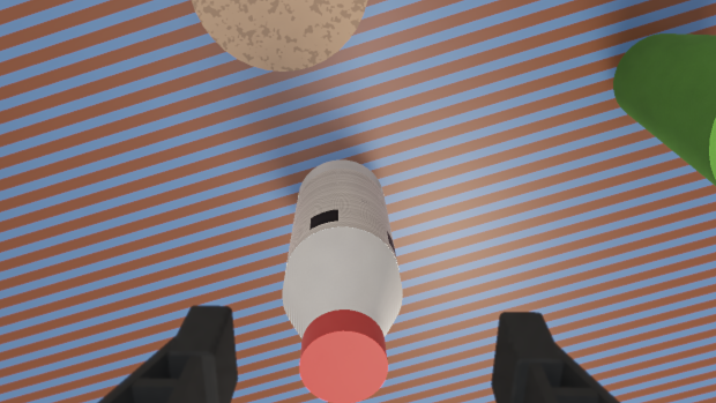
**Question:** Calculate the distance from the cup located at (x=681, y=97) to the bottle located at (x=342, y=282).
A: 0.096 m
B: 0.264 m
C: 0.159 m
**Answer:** C

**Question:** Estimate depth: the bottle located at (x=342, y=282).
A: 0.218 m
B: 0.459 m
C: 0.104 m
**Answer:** A

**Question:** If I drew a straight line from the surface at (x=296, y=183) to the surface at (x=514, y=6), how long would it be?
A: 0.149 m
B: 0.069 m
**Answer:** A

